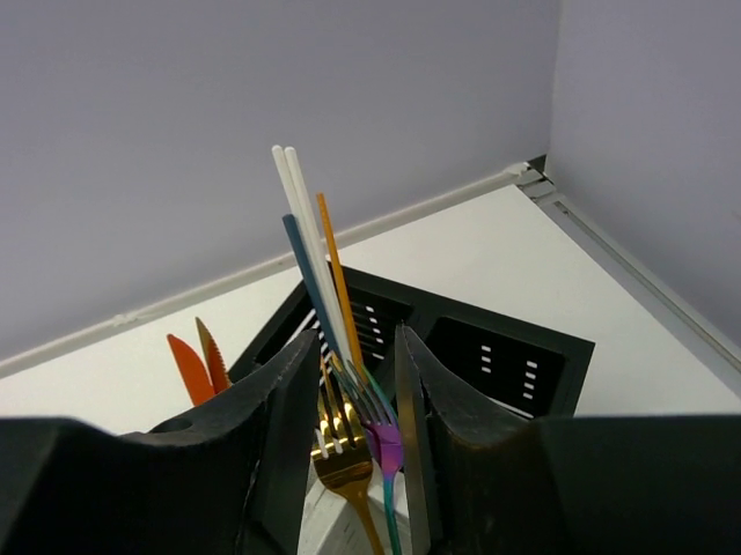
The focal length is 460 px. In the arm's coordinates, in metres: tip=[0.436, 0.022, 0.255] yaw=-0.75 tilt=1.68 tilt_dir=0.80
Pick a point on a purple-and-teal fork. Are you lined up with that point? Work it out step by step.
Purple-and-teal fork: pixel (384, 444)
Where the gripper would land if lowered vertically: (440, 551)
Gap right in the picture ≈ -0.008 m
Gap up in the picture ≈ 0.005 m
Picture right, in the arm's axes = (cos(yaw), sin(yaw)) = (cos(-0.75), sin(-0.75)) = (0.732, -0.682)
Picture up, in the arm's axes = (-sin(yaw), cos(yaw)) = (0.682, 0.732)
Move = gap right × picture right + gap up × picture up = -0.008 × (0.732, -0.682) + 0.005 × (0.682, 0.732) = (-0.002, 0.009) m
Goal = tip + move = (0.436, 0.022) + (-0.002, 0.009) = (0.434, 0.031) m
Distance to move = √((-0.002)² + 0.009²) = 0.009 m
Lined up (within 0.02 m)? 0.009 < 0.02, so yes
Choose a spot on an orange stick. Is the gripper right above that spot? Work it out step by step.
Orange stick: pixel (335, 257)
Where the gripper would land if lowered vertically: (440, 551)
Gap right in the picture ≈ -0.036 m
Gap up in the picture ≈ 0.136 m
Picture right, in the arm's axes = (cos(yaw), sin(yaw)) = (cos(-0.75), sin(-0.75)) = (0.732, -0.682)
Picture up, in the arm's axes = (-sin(yaw), cos(yaw)) = (0.682, 0.732)
Move = gap right × picture right + gap up × picture up = -0.036 × (0.732, -0.682) + 0.136 × (0.682, 0.732) = (0.066, 0.124) m
Goal = tip + move = (0.436, 0.022) + (0.066, 0.124) = (0.502, 0.146) m
Distance to move = √(0.066² + 0.124²) = 0.140 m
Lined up (within 0.02 m)? 0.140 ≥ 0.02, so no
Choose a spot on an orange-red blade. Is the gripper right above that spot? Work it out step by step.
Orange-red blade: pixel (183, 362)
Where the gripper would land if lowered vertically: (440, 551)
Gap right in the picture ≈ -0.111 m
Gap up in the picture ≈ 0.051 m
Picture right, in the arm's axes = (cos(yaw), sin(yaw)) = (cos(-0.75), sin(-0.75)) = (0.732, -0.682)
Picture up, in the arm's axes = (-sin(yaw), cos(yaw)) = (0.682, 0.732)
Move = gap right × picture right + gap up × picture up = -0.111 × (0.732, -0.682) + 0.051 × (0.682, 0.732) = (-0.046, 0.113) m
Goal = tip + move = (0.436, 0.022) + (-0.046, 0.113) = (0.390, 0.135) m
Distance to move = √((-0.046)² + 0.113²) = 0.122 m
Lined up (within 0.02 m)? 0.122 ≥ 0.02, so no
